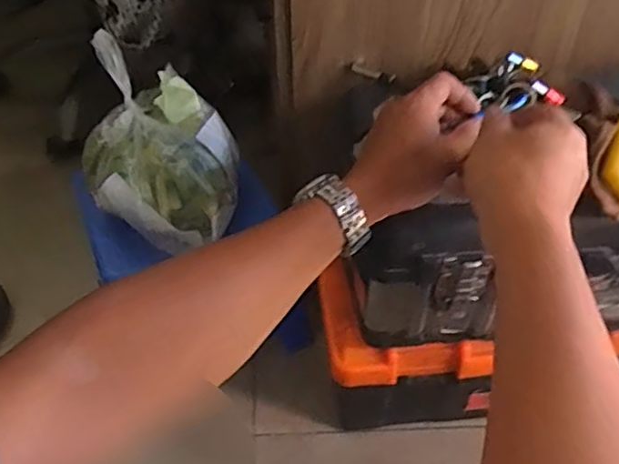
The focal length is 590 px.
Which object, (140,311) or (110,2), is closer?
(140,311)

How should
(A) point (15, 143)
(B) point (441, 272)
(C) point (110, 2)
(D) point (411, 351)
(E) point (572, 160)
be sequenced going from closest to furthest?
(E) point (572, 160) → (B) point (441, 272) → (D) point (411, 351) → (C) point (110, 2) → (A) point (15, 143)

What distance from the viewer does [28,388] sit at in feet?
1.102

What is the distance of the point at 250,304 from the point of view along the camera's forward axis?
41.1cm

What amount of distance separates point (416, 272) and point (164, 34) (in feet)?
1.914

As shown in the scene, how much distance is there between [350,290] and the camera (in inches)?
26.63

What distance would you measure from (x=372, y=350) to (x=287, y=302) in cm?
24.6

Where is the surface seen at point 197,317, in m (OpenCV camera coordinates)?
(-0.075, 0.057, 0.390)

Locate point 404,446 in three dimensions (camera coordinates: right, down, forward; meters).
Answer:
(0.120, 0.272, 0.759)

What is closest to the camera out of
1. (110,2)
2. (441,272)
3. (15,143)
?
(441,272)

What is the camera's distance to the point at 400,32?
649 millimetres

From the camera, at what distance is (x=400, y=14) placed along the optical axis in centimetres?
63.4

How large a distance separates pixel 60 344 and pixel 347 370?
37.0 centimetres

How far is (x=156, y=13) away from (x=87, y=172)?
1.009 feet

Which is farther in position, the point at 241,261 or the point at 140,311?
the point at 241,261

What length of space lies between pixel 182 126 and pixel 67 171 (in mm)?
680

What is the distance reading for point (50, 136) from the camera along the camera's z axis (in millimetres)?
1231

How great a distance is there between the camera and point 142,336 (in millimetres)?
372

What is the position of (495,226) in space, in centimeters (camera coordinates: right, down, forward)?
(11.4, -0.3, 37.0)

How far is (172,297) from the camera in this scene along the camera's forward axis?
38.5 centimetres

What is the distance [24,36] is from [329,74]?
981 mm

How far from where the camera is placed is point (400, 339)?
2.022ft

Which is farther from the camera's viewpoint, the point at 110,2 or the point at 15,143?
the point at 15,143
